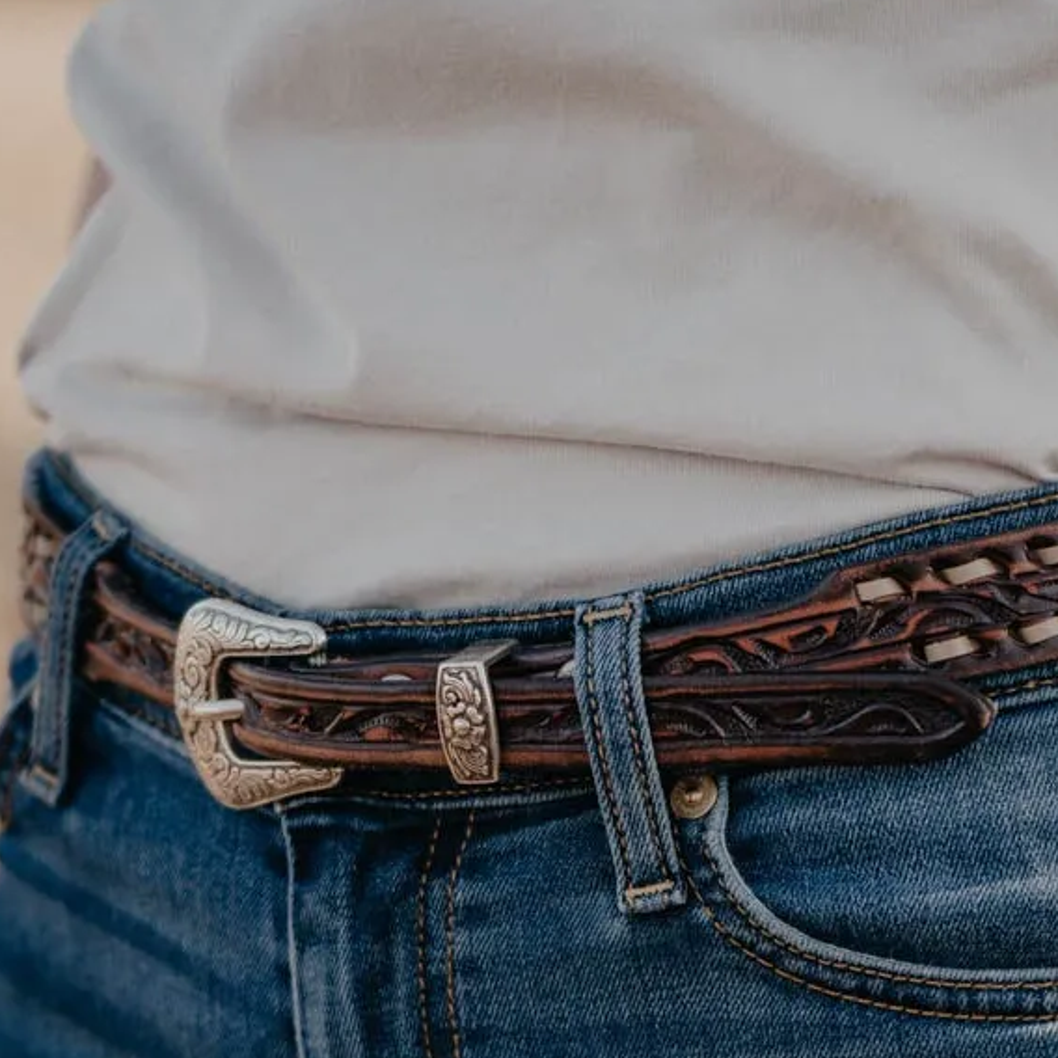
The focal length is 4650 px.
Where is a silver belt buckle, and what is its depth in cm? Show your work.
Pixel: (218, 712)
Edges: (215, 595), (257, 813)
Size in pixels = √((257 − 215)² + (813 − 595)²) = 222 px
Physical size ≈ 5.0 cm
Depth = focal length × physical size / size in pixels = 4650 × 5.0 / 222 = 104.7 cm
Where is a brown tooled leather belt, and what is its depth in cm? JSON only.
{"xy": [731, 665], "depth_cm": 98.9}
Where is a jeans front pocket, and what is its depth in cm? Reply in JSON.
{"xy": [1012, 867], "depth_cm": 98.4}
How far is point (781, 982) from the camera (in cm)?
99.2
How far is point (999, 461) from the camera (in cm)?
99.7
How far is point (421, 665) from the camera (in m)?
1.01
